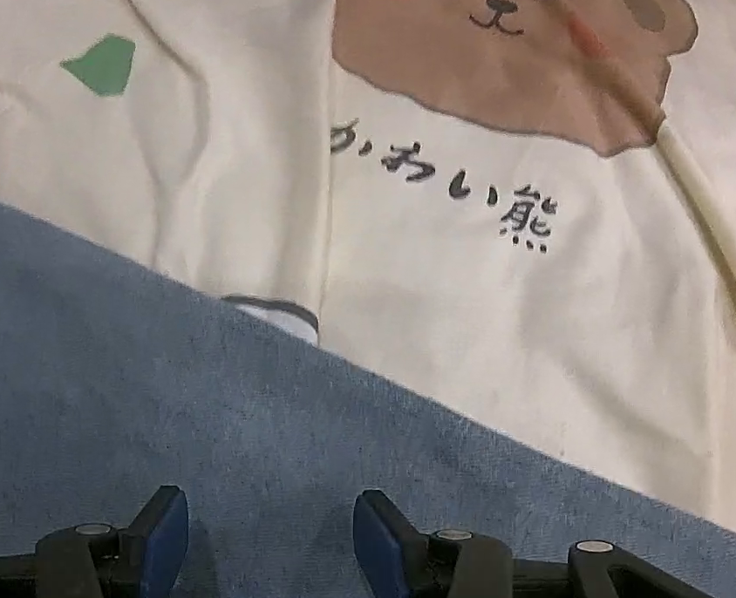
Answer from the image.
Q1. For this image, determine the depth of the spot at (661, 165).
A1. 0.241 meters

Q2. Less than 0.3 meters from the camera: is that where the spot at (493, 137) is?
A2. Yes

